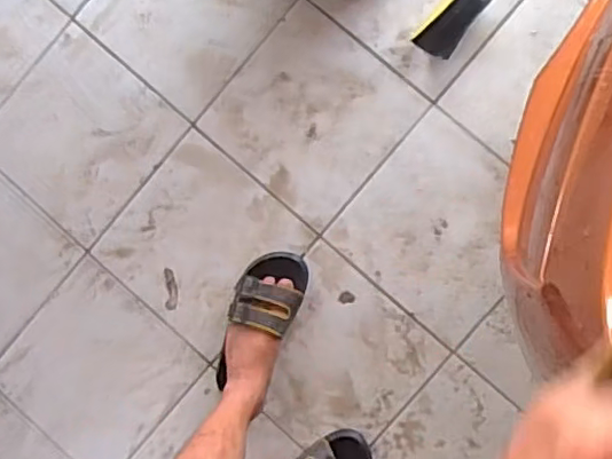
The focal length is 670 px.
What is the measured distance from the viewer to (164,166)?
1.20 metres

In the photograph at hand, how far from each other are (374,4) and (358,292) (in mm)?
502

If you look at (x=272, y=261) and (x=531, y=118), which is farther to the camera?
(x=272, y=261)

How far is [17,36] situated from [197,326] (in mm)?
630

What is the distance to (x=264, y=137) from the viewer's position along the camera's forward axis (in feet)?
3.83

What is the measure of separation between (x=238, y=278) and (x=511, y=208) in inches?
23.08

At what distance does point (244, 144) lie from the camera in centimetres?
116.7

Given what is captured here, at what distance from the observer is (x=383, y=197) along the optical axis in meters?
1.15

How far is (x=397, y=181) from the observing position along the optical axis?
3.769 ft

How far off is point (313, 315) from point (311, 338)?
40mm

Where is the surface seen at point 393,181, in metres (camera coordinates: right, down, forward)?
(0.153, -0.086, 1.150)

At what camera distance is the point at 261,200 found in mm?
1179

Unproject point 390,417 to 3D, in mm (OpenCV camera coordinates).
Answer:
(147, 320, 1182)

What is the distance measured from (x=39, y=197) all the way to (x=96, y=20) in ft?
1.12

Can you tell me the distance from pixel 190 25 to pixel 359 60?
1.012 feet

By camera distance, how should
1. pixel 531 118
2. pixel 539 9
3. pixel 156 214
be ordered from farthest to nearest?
pixel 156 214, pixel 539 9, pixel 531 118

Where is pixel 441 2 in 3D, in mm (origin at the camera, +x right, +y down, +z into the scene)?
(230, -385, 1094)

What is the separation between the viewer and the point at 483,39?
3.618 feet

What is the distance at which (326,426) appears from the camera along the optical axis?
118.8cm

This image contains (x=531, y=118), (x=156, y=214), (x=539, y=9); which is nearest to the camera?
(x=531, y=118)

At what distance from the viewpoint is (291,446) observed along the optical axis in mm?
1189

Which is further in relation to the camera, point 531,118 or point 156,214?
point 156,214

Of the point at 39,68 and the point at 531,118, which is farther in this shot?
the point at 39,68
